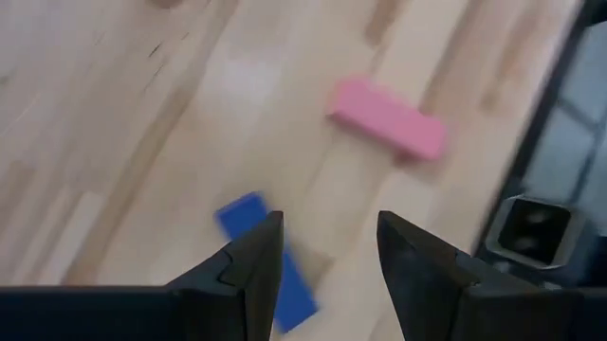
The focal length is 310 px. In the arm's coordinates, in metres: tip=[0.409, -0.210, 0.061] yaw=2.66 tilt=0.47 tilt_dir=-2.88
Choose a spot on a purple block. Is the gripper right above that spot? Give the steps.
Purple block: at (248, 217)
Going straight down, the gripper lands at: (281, 203)
Offset right in the picture ≈ -0.021 m
Offset up in the picture ≈ -0.005 m
Picture right, in the arm's axes = (cos(yaw), sin(yaw)) = (cos(2.66), sin(2.66)) = (-0.886, 0.463)
Picture up, in the arm's axes = (-sin(yaw), cos(yaw)) = (-0.463, -0.886)
Move = offset right · picture right + offset up · picture up = -0.021 · (-0.886, 0.463) + (-0.005) · (-0.463, -0.886) = (0.021, -0.005) m
New position = tip + move = (0.409, -0.210) + (0.021, -0.005) = (0.430, -0.215) m
Distance to move = √(0.021² + (-0.005)²) = 0.022 m
Lined up (within 0.02 m)? 0.022 ≥ 0.02, so no
